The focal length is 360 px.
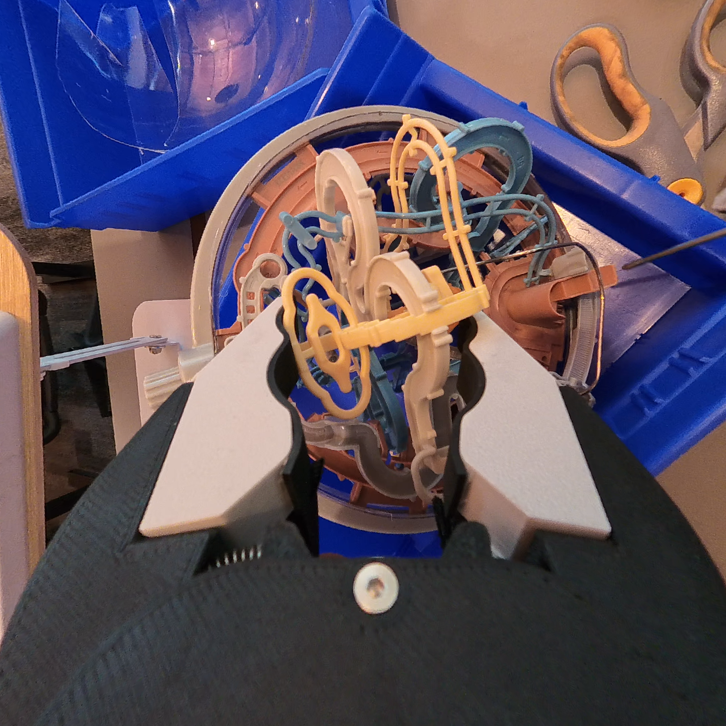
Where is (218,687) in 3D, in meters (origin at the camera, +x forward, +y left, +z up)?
(0.045, 0.016, -0.036)

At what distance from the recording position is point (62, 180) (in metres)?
0.306

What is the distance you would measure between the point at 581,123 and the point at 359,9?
0.489 ft

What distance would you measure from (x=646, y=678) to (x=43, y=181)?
432 mm

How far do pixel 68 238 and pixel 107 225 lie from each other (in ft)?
6.140

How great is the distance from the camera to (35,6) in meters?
0.302

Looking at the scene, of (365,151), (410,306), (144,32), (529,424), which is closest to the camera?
(529,424)

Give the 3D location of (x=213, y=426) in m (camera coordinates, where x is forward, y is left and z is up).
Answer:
(0.082, 0.032, -0.013)

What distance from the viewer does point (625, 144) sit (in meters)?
0.184

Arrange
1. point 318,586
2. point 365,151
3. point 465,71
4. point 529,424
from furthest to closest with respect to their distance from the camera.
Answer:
point 465,71
point 365,151
point 529,424
point 318,586

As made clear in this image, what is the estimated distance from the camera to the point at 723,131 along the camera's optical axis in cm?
17.6

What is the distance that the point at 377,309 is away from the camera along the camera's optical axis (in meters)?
0.127

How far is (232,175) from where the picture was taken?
257 millimetres

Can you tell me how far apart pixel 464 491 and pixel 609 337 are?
197mm

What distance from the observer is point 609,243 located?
0.204 meters

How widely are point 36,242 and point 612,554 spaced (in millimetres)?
2490

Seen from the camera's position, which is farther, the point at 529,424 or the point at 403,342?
the point at 403,342

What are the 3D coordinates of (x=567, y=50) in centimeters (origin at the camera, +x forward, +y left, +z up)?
(18.6, -11.7, 17.9)

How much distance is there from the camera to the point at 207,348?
0.473 feet

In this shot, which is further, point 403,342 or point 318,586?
point 403,342

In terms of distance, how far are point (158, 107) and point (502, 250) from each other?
0.311 meters

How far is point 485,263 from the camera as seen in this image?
18.2cm
